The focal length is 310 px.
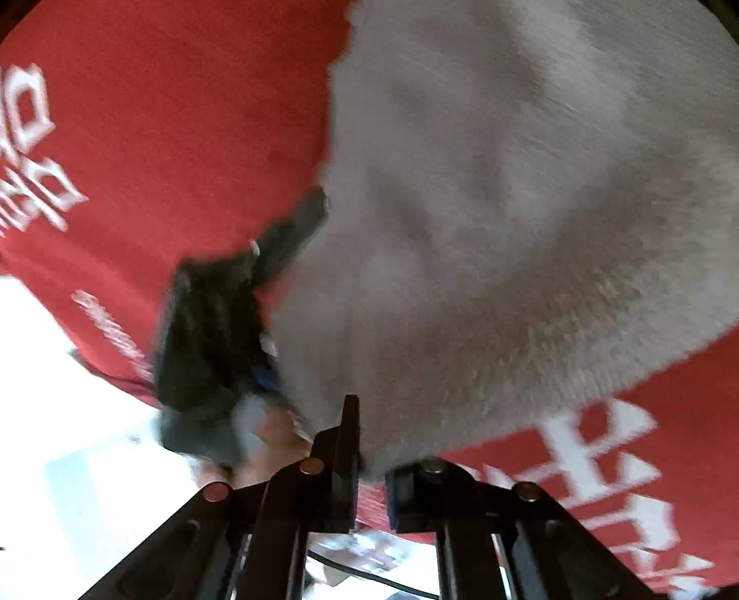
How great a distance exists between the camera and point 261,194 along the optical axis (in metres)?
0.309

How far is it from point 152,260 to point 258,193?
18.8cm

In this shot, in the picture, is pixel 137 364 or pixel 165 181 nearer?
pixel 165 181

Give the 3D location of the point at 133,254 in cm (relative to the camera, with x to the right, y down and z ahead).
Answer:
(-31.5, -6.9, 32.7)

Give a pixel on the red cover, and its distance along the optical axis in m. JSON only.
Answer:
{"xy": [174, 108], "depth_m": 0.190}

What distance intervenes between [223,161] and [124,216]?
0.496 feet

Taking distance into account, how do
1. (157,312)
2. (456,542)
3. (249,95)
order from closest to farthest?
1. (456,542)
2. (249,95)
3. (157,312)

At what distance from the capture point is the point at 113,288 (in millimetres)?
369

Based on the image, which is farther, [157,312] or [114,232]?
[157,312]

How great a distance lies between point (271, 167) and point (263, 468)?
0.896ft

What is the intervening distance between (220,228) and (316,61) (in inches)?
8.32

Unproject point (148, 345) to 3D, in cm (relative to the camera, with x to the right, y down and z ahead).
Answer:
(-45.5, 8.4, 51.8)

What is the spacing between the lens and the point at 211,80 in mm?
182

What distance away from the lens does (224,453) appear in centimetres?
13.8

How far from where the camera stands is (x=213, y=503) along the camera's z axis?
0.201ft

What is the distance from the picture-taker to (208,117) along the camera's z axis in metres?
0.211

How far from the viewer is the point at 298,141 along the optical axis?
0.917 ft

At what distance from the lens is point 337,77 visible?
21.9 centimetres
